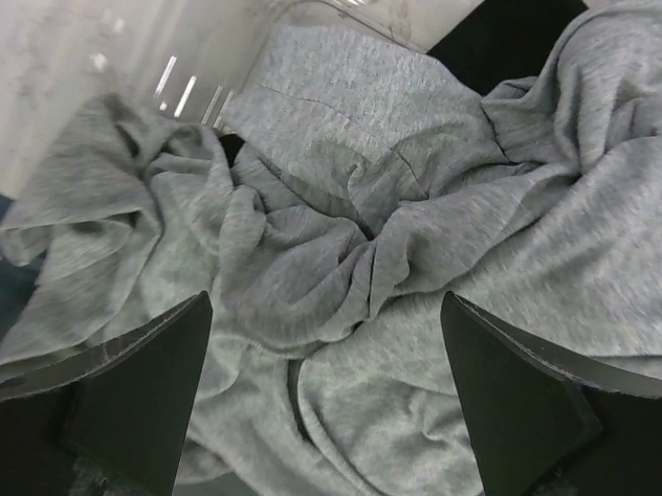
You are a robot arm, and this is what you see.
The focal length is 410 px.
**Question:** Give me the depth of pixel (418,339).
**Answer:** 0.171 metres.

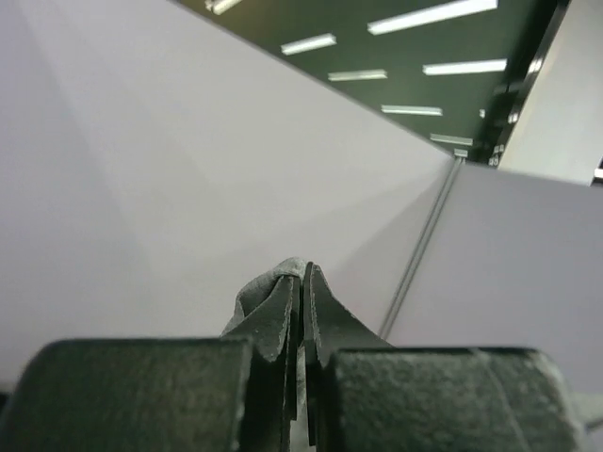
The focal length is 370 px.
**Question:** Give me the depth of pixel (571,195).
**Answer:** 0.908 metres.

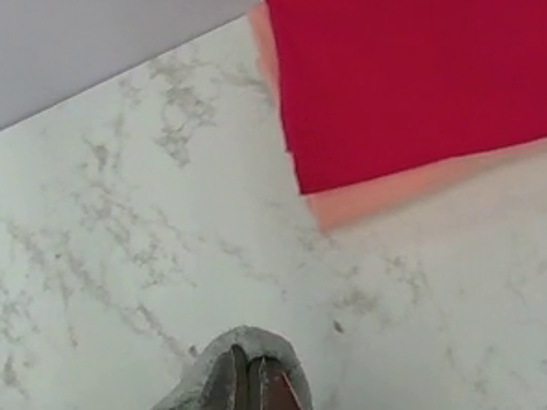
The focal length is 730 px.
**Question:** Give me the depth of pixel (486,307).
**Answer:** 0.568 metres.

